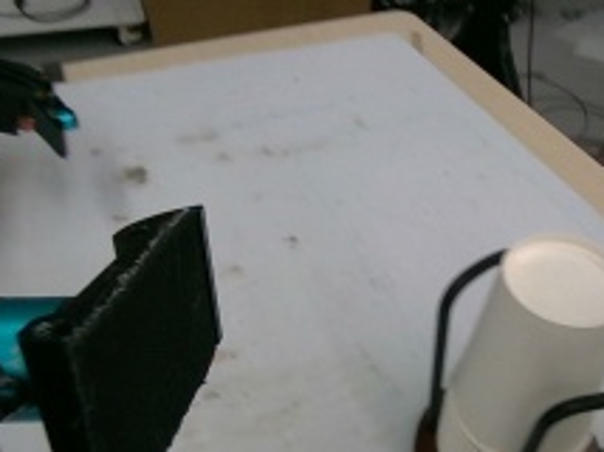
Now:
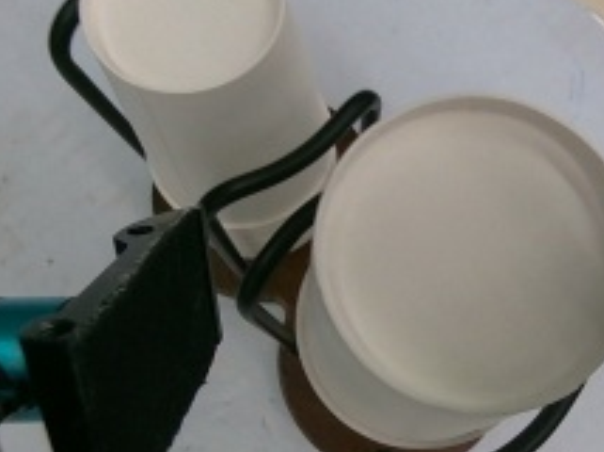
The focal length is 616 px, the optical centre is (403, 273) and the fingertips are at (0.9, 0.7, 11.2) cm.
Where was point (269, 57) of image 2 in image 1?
out of view
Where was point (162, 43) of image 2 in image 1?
[551, 292]
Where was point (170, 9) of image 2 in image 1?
[555, 275]
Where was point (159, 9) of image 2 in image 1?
[549, 274]
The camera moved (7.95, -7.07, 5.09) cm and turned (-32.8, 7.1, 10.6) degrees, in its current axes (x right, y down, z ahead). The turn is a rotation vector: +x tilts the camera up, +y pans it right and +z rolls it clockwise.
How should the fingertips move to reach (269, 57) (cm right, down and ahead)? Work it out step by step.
Same point in image 1: out of view, so can't triangulate
Estimated depth ≈ 16.6 cm
Right of the camera = (x - centre x) × depth / focal length = (269 - 403) × 16.6 / 616 = -3.6 cm
Down from the camera = (y - centre y) × depth / focal length = (57 - 273) × 16.6 / 616 = -5.8 cm
Offset = (right, down, depth) - fingertips = (-3.6, -5.8, 16.6) - (0.9, 0.7, 11.2) = (-4.5, -6.5, 5.4) cm
Between the fingers? no
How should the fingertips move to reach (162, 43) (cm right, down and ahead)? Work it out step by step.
Same point in image 1: (551, 292)
Lens distortion: small
Corrected for the turn = (551, 292) rotated by (32.8, -7.1, -10.6) degrees = (454, -118)
Disparity in x = 454 - 162 = 292 px
Pixels from centre = 454 - 403 = 51 px
Depth = (focal length × move right - pixels from centre × move ahead) / disparity = (616 × 7.95 - 51 × 5.09) / 292 = (4897.2 - 259.59) / 292 = 4637.61 / 292 = 15.9 cm
Right of the camera = (x - centre x) × depth / focal length = (162 - 403) × 15.9 / 616 = -6.2 cm
Down from the camera = (y - centre y) × depth / focal length = (43 - 273) × 15.9 / 616 = -5.9 cm
Offset = (right, down, depth) - fingertips = (-6.2, -5.9, 15.9) - (0.9, 0.7, 11.2) = (-7.1, -6.6, 4.7) cm
Between the fingers? no
